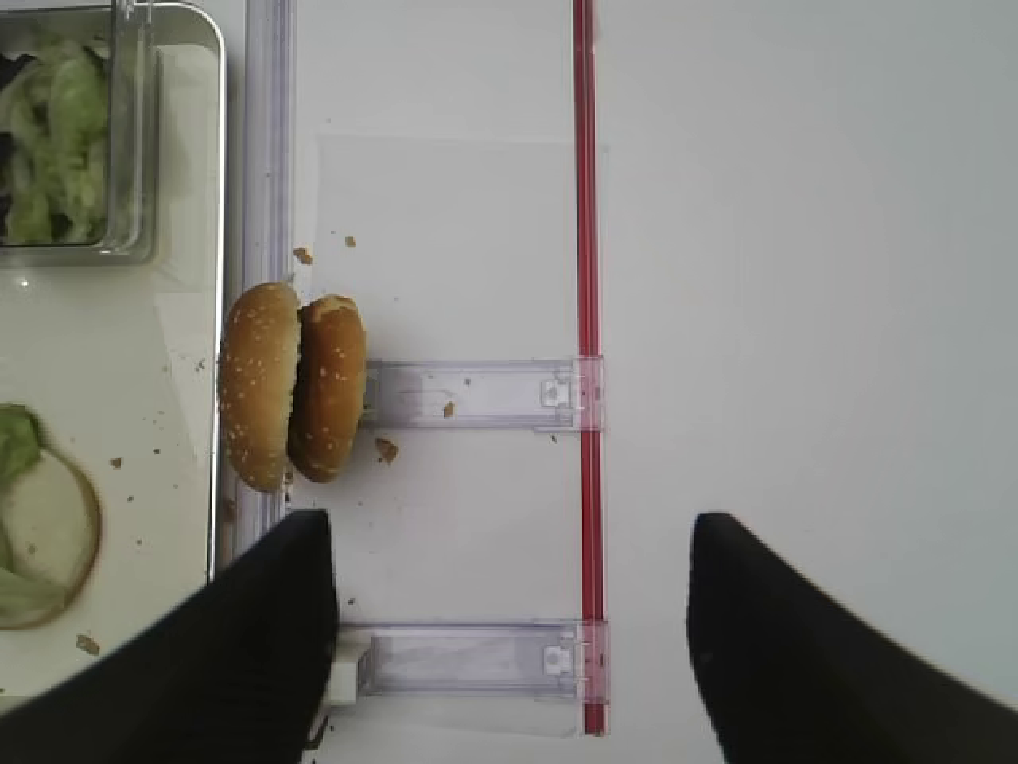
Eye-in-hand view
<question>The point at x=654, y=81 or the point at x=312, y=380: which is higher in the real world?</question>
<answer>The point at x=312, y=380</answer>
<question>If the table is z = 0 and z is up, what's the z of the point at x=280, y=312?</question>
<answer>Approx. 3.5 in</answer>
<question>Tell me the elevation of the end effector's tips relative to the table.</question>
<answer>Approx. 11.0 in</answer>
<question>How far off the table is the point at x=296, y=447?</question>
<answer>Approx. 2.6 in</answer>
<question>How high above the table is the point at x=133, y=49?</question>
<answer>Approx. 1.2 in</answer>
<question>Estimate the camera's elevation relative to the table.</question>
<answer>Approx. 15.8 in</answer>
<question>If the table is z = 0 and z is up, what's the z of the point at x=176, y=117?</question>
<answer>Approx. 0.0 in</answer>
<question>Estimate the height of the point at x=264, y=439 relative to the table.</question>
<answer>Approx. 3.8 in</answer>
